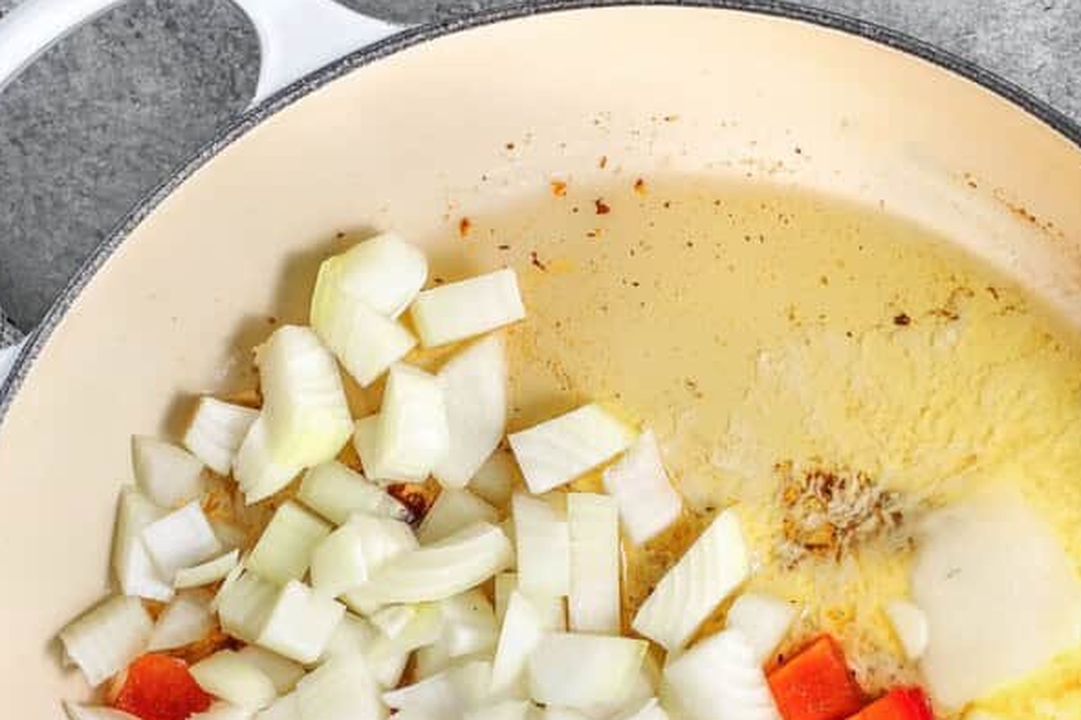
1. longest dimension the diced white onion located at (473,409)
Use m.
0.029m
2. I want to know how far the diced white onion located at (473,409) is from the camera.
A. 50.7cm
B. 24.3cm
A
